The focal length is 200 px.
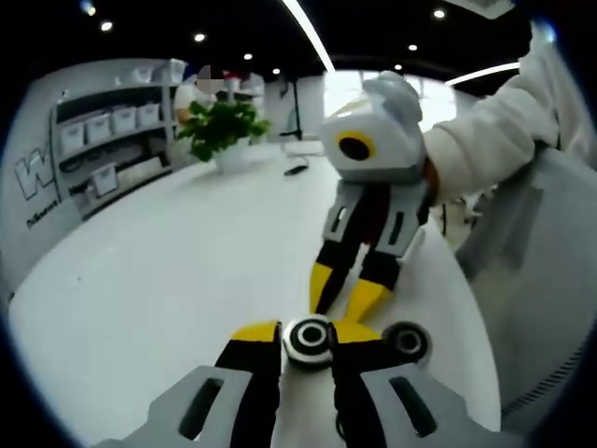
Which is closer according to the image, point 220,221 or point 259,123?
point 220,221

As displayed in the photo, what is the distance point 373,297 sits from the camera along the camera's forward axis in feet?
0.41

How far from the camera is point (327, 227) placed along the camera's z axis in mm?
177

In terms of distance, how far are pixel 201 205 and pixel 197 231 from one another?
0.434 feet

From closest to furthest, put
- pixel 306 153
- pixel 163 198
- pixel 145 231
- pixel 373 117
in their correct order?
pixel 373 117, pixel 145 231, pixel 163 198, pixel 306 153

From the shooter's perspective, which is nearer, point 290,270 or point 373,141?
point 373,141

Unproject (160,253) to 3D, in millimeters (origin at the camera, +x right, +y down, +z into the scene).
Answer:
(-221, 39, 252)

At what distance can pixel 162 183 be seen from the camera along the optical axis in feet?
2.50

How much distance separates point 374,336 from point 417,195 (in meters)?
0.10

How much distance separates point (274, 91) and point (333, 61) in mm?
1747

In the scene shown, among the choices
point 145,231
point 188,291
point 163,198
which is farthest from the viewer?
point 163,198

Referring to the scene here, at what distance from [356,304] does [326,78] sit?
5.59 meters

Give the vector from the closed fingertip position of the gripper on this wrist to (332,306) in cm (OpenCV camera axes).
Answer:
(2.4, 1.1, 5.1)

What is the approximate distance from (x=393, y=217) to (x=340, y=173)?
61 millimetres

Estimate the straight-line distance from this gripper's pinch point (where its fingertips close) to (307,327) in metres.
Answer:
0.02

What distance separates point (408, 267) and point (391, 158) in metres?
0.13

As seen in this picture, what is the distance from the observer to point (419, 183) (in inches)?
5.19

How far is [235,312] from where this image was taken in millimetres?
164

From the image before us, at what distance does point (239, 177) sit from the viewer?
2.024ft

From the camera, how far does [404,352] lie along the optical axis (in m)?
0.10

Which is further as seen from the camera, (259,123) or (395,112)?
(259,123)

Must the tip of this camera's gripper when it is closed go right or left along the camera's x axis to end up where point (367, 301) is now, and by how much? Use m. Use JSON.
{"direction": "right", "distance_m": 0.041}

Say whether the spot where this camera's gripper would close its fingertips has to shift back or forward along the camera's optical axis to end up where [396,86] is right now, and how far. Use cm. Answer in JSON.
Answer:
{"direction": "back", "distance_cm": 2.0}

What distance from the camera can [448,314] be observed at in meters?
0.14

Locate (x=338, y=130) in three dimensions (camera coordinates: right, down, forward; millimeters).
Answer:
(24, -67, 122)

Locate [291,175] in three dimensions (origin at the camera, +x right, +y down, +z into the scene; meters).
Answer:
(-0.032, -0.158, 0.574)

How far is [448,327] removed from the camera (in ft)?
0.41
